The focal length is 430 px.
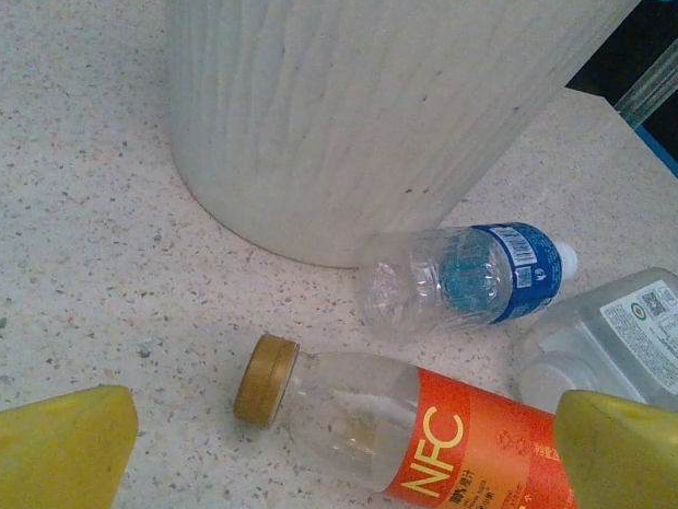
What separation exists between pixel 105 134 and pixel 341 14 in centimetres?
21.0

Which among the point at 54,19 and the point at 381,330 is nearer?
the point at 381,330

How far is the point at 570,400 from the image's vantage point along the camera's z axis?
87 mm

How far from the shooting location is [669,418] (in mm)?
74

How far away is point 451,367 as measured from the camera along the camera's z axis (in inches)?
10.44

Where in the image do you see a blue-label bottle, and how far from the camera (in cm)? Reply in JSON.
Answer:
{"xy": [480, 277], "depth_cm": 24.3}

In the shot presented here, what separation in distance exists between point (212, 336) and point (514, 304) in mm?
176

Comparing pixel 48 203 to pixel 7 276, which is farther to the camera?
pixel 48 203

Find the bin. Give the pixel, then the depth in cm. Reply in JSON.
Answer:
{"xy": [349, 113], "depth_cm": 18.4}

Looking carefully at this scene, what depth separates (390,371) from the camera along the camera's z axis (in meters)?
0.190

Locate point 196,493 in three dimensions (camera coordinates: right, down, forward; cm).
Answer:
(-6.1, 10.2, 18.1)

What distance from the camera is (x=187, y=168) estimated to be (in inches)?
10.51

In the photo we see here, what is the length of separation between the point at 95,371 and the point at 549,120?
1.880 feet

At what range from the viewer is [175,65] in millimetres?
229

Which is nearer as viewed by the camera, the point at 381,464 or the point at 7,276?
the point at 381,464

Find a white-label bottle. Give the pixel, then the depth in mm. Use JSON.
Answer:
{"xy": [622, 332], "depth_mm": 259}

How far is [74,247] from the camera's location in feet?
0.757

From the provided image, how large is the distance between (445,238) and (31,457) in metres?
0.226

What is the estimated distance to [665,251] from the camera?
17.47 inches

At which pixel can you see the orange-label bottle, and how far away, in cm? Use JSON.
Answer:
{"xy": [425, 430], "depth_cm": 17.4}

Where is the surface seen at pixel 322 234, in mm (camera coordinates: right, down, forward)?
(-10, -11, 250)
